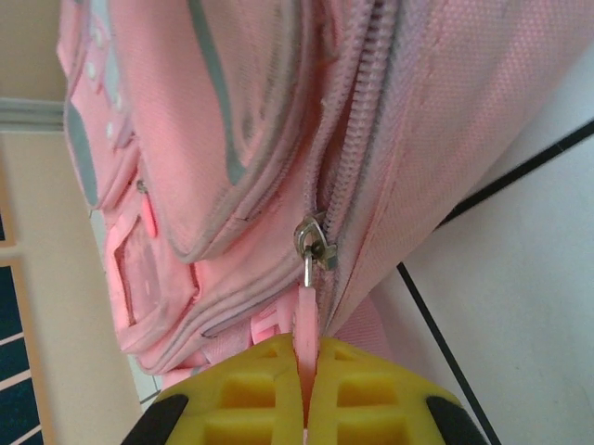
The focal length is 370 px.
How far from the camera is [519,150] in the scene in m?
0.114

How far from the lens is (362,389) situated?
72 millimetres

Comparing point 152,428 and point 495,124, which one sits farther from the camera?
point 495,124

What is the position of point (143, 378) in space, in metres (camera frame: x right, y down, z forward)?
(-0.199, 0.203, 0.479)

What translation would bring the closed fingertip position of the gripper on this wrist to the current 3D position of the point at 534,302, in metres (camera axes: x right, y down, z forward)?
(0.075, -0.009, 0.022)

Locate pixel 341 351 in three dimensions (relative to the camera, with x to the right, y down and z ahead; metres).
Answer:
(0.010, 0.028, 0.082)

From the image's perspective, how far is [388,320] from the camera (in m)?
0.161

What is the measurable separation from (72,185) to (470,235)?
0.695 m

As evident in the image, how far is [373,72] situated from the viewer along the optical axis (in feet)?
0.269

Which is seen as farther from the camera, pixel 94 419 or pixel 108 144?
pixel 94 419

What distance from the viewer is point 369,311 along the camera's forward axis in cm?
15.7

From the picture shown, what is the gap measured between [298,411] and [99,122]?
317 millimetres

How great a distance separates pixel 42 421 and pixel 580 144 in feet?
2.058

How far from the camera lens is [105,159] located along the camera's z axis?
303 millimetres

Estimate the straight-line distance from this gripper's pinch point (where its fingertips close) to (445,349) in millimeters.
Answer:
77

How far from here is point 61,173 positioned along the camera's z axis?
0.648 metres

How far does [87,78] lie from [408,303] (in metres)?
0.311

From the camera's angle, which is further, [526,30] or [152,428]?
[526,30]

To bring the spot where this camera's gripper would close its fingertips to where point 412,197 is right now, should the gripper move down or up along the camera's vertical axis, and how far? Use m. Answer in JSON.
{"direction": "up", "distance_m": 0.042}

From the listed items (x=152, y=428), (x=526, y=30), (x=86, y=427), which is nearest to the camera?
(x=152, y=428)

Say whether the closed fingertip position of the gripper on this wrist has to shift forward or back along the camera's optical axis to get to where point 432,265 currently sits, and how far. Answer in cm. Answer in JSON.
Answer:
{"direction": "forward", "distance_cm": 4.8}

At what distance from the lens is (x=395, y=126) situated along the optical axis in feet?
0.283

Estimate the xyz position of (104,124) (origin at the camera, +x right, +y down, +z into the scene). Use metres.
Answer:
(-0.155, -0.081, 0.295)

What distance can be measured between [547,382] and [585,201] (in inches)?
2.31

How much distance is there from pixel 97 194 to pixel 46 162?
0.426 meters

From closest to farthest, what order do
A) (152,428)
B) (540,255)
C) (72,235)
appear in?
(152,428) → (540,255) → (72,235)

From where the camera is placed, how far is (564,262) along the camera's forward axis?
4.27 inches
